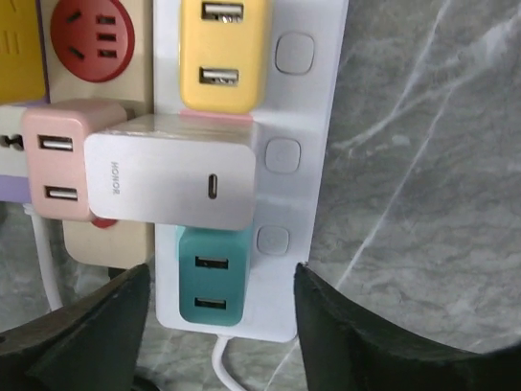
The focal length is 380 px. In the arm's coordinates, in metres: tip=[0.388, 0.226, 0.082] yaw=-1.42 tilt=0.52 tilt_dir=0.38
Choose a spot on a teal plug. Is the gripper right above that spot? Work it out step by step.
Teal plug: pixel (214, 256)
Spot straight below the gripper: (220, 274)
Gap right in the picture ≈ -0.001 m
Gap up in the picture ≈ 0.011 m
Picture right, in the arm's axes = (cos(yaw), sin(yaw)) = (cos(-1.42), sin(-1.42)) = (0.150, -0.989)
Picture up, in the arm's axes = (-sin(yaw), cos(yaw)) = (0.989, 0.150)
Move = gap right × picture right + gap up × picture up = -0.001 × (0.150, -0.989) + 0.011 × (0.989, 0.150) = (0.011, 0.003) m
Goal = tip + move = (0.388, 0.226) + (0.011, 0.003) = (0.399, 0.229) m
Length of the move = √(0.011² + 0.003²) = 0.011 m
Lined up (within 0.02 m)? 0.011 < 0.02, so yes
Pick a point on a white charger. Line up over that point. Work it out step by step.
White charger: pixel (175, 170)
Spot straight below the gripper: (220, 274)
Gap right in the picture ≈ -0.010 m
Gap up in the picture ≈ 0.046 m
Picture right, in the arm's axes = (cos(yaw), sin(yaw)) = (cos(-1.42), sin(-1.42)) = (0.150, -0.989)
Picture up, in the arm's axes = (-sin(yaw), cos(yaw)) = (0.989, 0.150)
Move = gap right × picture right + gap up × picture up = -0.010 × (0.150, -0.989) + 0.046 × (0.989, 0.150) = (0.044, 0.017) m
Goal = tip + move = (0.388, 0.226) + (0.044, 0.017) = (0.432, 0.243) m
Length of the move = √(0.044² + 0.017²) = 0.047 m
Already lined up (within 0.02 m)? 0.047 ≥ 0.02, so no
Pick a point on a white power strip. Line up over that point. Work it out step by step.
White power strip: pixel (293, 115)
Spot straight below the gripper: (220, 274)
Gap right in the picture ≈ 0.025 m
Gap up in the picture ≈ 0.059 m
Picture right, in the arm's axes = (cos(yaw), sin(yaw)) = (cos(-1.42), sin(-1.42)) = (0.150, -0.989)
Picture up, in the arm's axes = (-sin(yaw), cos(yaw)) = (0.989, 0.150)
Move = gap right × picture right + gap up × picture up = 0.025 × (0.150, -0.989) + 0.059 × (0.989, 0.150) = (0.062, -0.016) m
Goal = tip + move = (0.388, 0.226) + (0.062, -0.016) = (0.450, 0.210) m
Length of the move = √(0.062² + (-0.016)²) = 0.064 m
Already lined up (within 0.02 m)? 0.064 ≥ 0.02, so no
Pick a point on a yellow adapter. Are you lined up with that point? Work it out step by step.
Yellow adapter: pixel (224, 35)
Spot straight below the gripper: (220, 274)
Gap right in the picture ≈ 0.004 m
Gap up in the picture ≈ 0.084 m
Picture right, in the arm's axes = (cos(yaw), sin(yaw)) = (cos(-1.42), sin(-1.42)) = (0.150, -0.989)
Picture up, in the arm's axes = (-sin(yaw), cos(yaw)) = (0.989, 0.150)
Move = gap right × picture right + gap up × picture up = 0.004 × (0.150, -0.989) + 0.084 × (0.989, 0.150) = (0.084, 0.009) m
Goal = tip + move = (0.388, 0.226) + (0.084, 0.009) = (0.472, 0.235) m
Length of the move = √(0.084² + 0.009²) = 0.084 m
Lined up (within 0.02 m)? 0.084 ≥ 0.02, so no
